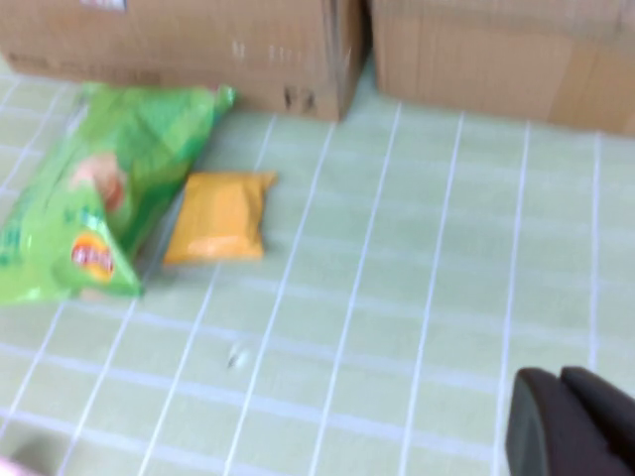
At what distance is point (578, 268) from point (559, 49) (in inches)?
5.52

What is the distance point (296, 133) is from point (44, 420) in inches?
10.63

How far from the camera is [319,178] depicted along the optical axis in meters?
0.452

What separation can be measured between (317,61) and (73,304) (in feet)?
0.778

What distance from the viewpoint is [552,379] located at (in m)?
0.108

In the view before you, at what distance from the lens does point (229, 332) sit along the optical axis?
0.392 meters

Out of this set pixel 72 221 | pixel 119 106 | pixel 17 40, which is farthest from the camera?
pixel 17 40

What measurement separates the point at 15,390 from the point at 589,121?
43.1cm

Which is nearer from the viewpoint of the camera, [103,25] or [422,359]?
[422,359]

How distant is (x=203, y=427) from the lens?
0.361 meters

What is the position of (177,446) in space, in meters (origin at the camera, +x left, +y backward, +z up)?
(0.082, -0.357, -0.115)

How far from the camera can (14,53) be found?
50.8cm

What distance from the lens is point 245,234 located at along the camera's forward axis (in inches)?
15.93

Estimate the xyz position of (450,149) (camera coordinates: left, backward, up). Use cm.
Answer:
(-10.2, -45.4, 7.7)

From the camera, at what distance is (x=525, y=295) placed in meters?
0.386

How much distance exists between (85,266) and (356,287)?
0.558ft

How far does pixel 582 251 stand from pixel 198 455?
0.901ft

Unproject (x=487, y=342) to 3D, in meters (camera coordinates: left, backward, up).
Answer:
(-0.106, -0.371, -0.056)

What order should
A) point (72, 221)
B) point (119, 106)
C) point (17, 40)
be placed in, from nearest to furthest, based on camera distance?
point (72, 221) < point (119, 106) < point (17, 40)

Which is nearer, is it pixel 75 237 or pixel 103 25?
pixel 75 237

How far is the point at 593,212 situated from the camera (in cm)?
41.2

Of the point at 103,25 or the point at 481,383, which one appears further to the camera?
the point at 103,25

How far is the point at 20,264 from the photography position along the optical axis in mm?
374
